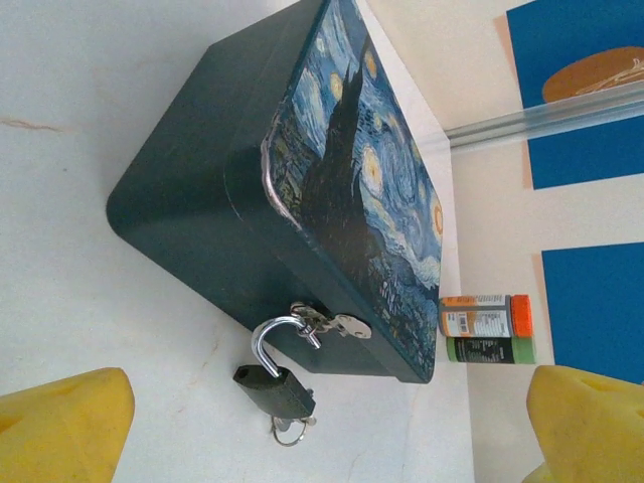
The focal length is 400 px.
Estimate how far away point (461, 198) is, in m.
0.761
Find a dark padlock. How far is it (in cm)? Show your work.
Pixel: (283, 397)
Edge pixels: (253, 365), (300, 419)
Apparent size = √((300 - 253)² + (419 - 365)²) = 72 px
Actual size ≈ 3.6 cm
Depth = focal length × actual size / apparent size = 400 × 3.6 / 72 = 20.0 cm
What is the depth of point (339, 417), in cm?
27.5
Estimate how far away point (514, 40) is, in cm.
54.0
